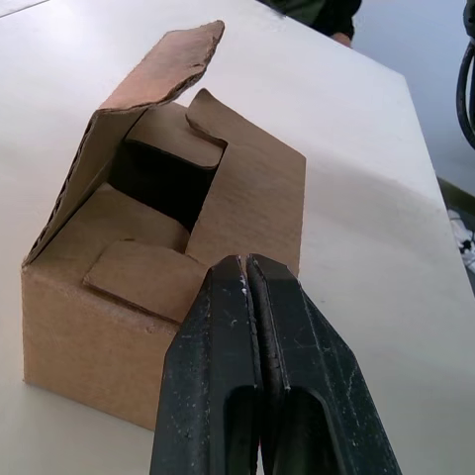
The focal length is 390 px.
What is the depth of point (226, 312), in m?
0.07
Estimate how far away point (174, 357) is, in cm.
6.3
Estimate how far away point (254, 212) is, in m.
0.13
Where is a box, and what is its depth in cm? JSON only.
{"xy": [115, 262], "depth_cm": 9.7}
